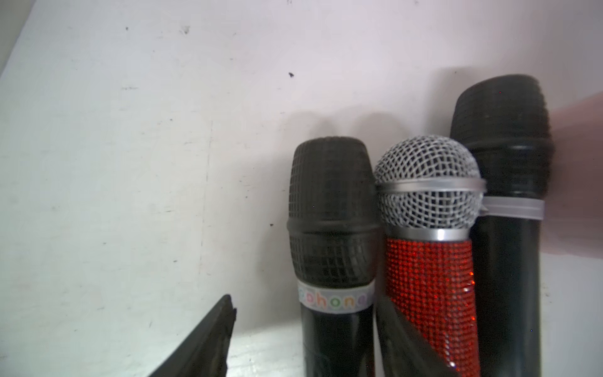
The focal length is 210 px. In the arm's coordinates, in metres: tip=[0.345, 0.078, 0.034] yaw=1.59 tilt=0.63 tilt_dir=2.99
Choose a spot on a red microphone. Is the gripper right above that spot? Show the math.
Red microphone: pixel (427, 278)
Spot straight below the gripper: (304, 307)
Gap right in the image ≈ 0.053 m
Gap up in the image ≈ 0.013 m
Image right, in the arm's axes = (cos(yaw), sin(yaw)) = (cos(1.59), sin(1.59)) = (-0.019, 1.000)
Image up, in the arm's axes = (-sin(yaw), cos(yaw)) = (-1.000, -0.019)
Move = gap right · image right + gap up · image up = 0.053 · (-0.019, 1.000) + 0.013 · (-1.000, -0.019) = (-0.014, 0.053) m
Target = tip + move = (0.345, 0.078) + (-0.014, 0.053) = (0.331, 0.131) m
Distance to move = √((-0.014)² + 0.053²) = 0.055 m
Lined up (within 0.02 m)? 0.055 ≥ 0.02, so no
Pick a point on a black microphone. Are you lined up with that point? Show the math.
Black microphone: pixel (331, 209)
Spot straight below the gripper: (304, 307)
Gap right in the image ≈ 0.010 m
Gap up in the image ≈ 0.041 m
Image right, in the arm's axes = (cos(yaw), sin(yaw)) = (cos(1.59), sin(1.59)) = (-0.019, 1.000)
Image up, in the arm's axes = (-sin(yaw), cos(yaw)) = (-1.000, -0.019)
Move = gap right · image right + gap up · image up = 0.010 · (-0.019, 1.000) + 0.041 · (-1.000, -0.019) = (-0.041, 0.009) m
Target = tip + move = (0.345, 0.078) + (-0.041, 0.009) = (0.304, 0.087) m
Distance to move = √((-0.041)² + 0.009²) = 0.042 m
Lined up (within 0.02 m)? 0.042 ≥ 0.02, so no
